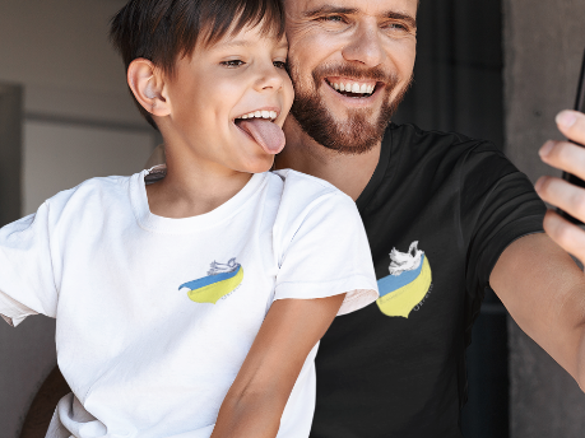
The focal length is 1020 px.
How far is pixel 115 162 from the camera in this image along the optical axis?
7617 mm

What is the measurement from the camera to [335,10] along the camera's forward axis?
168cm

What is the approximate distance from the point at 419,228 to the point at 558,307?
31 cm

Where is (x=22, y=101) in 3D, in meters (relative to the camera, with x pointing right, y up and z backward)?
(-1.88, 0.82, -7.15)

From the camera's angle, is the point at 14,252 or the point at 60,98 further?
the point at 60,98

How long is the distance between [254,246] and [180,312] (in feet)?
0.39

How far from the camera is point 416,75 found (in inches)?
125

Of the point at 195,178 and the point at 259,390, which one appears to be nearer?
the point at 259,390

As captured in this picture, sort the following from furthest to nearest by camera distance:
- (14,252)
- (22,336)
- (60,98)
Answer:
(60,98) > (22,336) > (14,252)

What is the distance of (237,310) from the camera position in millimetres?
1199

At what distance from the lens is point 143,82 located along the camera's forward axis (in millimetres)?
1445

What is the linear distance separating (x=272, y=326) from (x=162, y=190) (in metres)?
0.34

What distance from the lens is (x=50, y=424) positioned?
1.39 m

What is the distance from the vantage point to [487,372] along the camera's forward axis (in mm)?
2831

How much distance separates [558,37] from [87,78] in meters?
5.22

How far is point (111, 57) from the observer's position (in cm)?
746

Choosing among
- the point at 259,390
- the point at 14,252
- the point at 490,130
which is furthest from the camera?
the point at 490,130

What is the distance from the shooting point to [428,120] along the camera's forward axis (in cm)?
311

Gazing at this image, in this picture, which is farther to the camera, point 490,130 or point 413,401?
point 490,130

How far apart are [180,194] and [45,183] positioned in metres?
6.15

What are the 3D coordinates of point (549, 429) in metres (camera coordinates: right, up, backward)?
(0.68, -0.55, -2.67)

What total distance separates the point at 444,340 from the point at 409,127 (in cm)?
39

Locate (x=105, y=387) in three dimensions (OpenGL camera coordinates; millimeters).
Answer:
(-219, -198, -1184)
